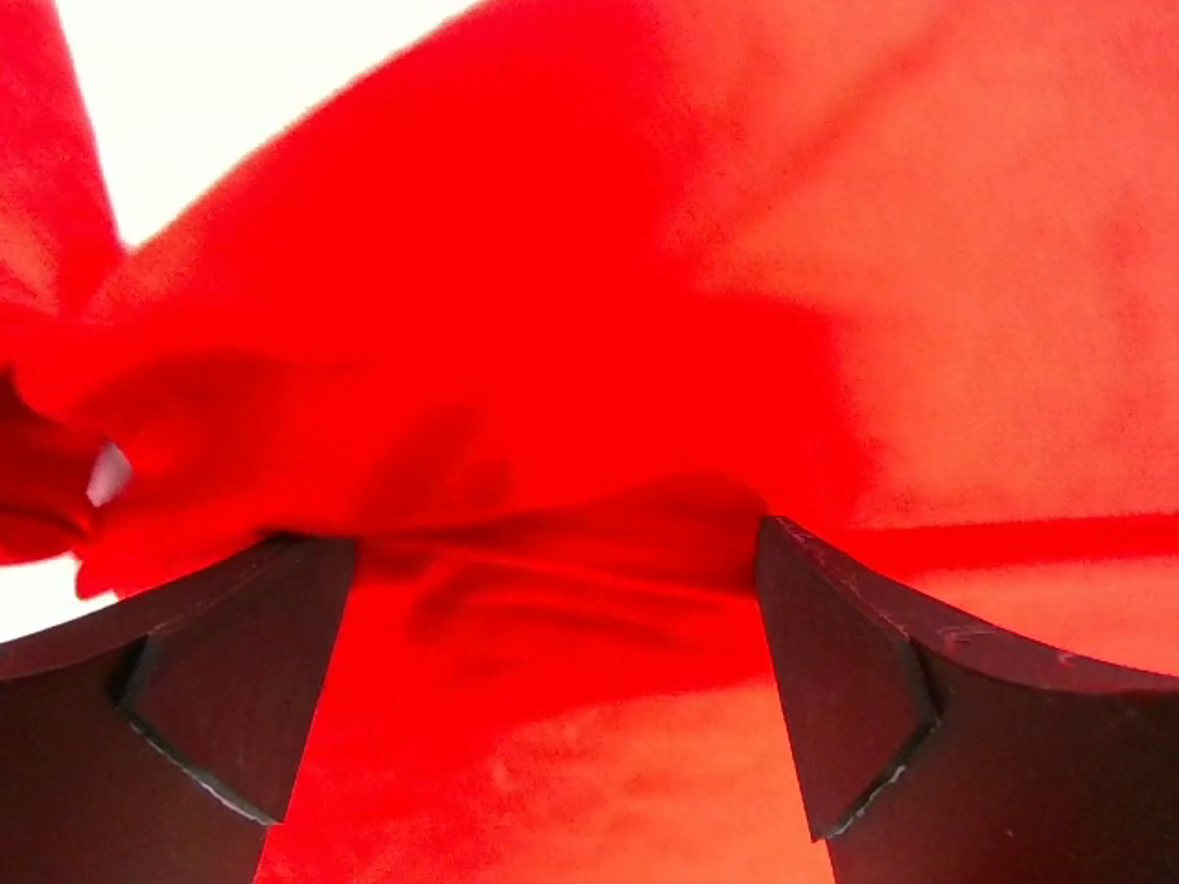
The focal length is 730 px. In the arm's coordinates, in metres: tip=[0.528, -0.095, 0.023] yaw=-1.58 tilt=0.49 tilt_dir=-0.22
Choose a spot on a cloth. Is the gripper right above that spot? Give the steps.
Cloth: pixel (612, 280)
Spot straight below the gripper: (549, 530)
Error right in the image ≈ 0.012 m
Error up in the image ≈ 0.050 m
Image right, in the arm's axes = (cos(yaw), sin(yaw)) = (cos(-1.58), sin(-1.58)) = (-0.009, -1.000)
Image up, in the arm's axes = (-sin(yaw), cos(yaw)) = (1.000, -0.009)
Move = error right · image right + error up · image up = 0.012 · (-0.009, -1.000) + 0.050 · (1.000, -0.009) = (0.050, -0.012) m
Goal = tip + move = (0.528, -0.095) + (0.050, -0.012) = (0.578, -0.107) m
Distance to move = √(0.050² + (-0.012)²) = 0.051 m
Lined up (within 0.02 m)? 0.051 ≥ 0.02, so no
